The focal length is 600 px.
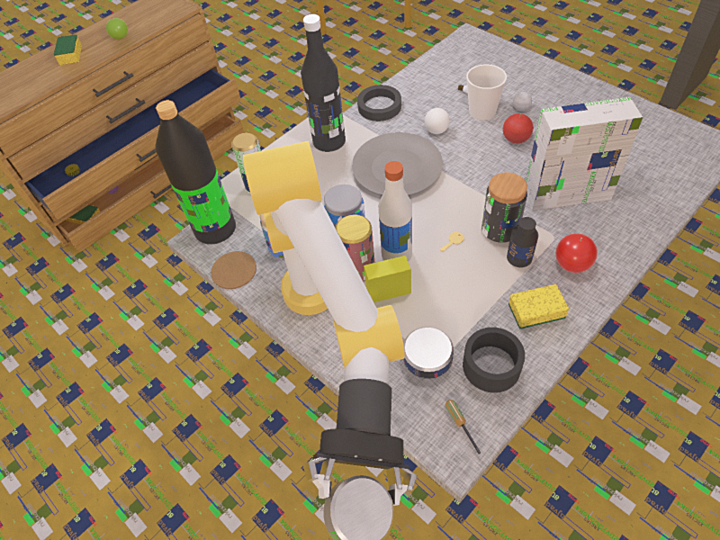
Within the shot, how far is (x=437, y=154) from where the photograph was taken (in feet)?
4.29

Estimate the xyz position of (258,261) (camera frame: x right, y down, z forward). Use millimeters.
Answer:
(-199, -17, 1185)

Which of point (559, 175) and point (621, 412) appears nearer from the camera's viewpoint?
point (559, 175)

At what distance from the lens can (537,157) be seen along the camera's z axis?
113.1 centimetres

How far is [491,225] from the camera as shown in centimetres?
113.5

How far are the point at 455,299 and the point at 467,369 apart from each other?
159 mm

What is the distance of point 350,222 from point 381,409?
388mm

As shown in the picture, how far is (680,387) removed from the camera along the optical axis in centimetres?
160.8

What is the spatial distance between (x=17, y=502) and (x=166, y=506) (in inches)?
15.52

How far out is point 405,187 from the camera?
1260mm

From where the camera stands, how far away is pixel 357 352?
2.711 feet

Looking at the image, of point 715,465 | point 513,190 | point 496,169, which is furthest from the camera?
point 715,465

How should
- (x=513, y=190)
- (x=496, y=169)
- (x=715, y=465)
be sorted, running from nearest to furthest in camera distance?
(x=513, y=190), (x=496, y=169), (x=715, y=465)

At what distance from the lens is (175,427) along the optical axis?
1641mm

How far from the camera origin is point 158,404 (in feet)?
5.53

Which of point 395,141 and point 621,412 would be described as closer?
point 395,141

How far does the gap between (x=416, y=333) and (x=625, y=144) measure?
0.52 m

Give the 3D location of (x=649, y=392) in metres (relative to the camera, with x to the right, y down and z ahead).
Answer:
(0.772, 0.328, 1.605)

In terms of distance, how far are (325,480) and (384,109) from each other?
35.87 inches

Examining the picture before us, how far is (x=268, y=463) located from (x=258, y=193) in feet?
3.34

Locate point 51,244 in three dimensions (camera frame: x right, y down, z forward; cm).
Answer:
(-106.2, -8.8, 207.2)

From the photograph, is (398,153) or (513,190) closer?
(513,190)

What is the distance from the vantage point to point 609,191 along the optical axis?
119.3cm
